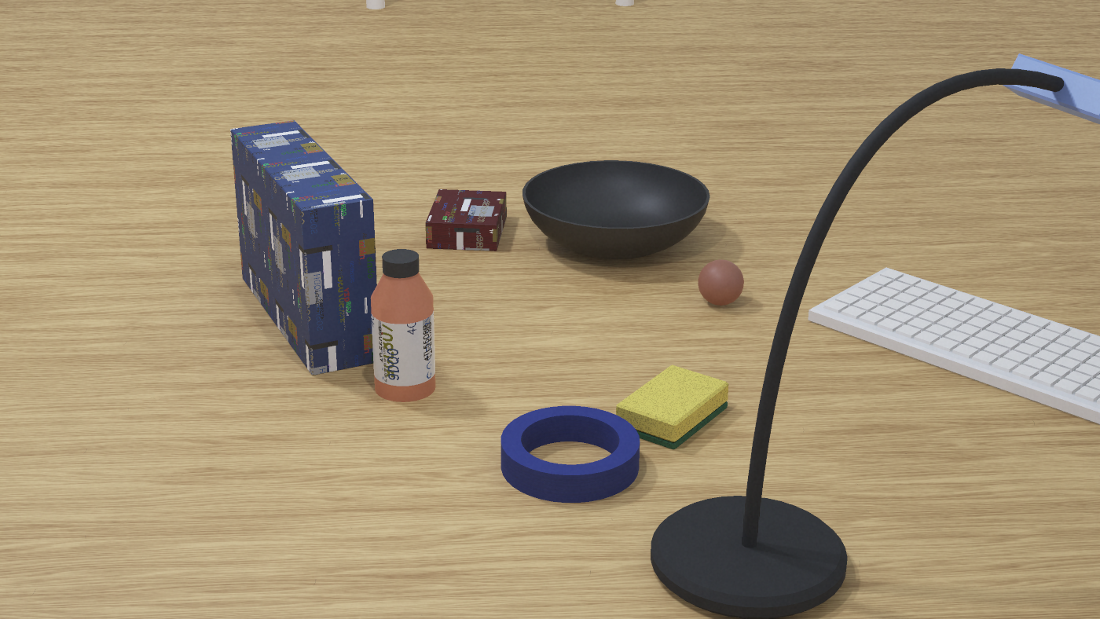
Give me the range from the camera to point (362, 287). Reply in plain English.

It's about 1.40 metres away.

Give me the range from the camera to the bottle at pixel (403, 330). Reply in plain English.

It's about 1.34 metres away.

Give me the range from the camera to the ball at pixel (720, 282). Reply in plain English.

It's about 1.52 metres away.

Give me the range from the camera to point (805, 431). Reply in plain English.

It's about 1.33 metres away.

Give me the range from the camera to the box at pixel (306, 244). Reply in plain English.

It's about 1.36 metres away.

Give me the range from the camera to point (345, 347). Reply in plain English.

It's about 1.41 metres away.

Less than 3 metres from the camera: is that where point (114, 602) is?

Yes.

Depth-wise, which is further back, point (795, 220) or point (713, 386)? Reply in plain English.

I'd go with point (795, 220).

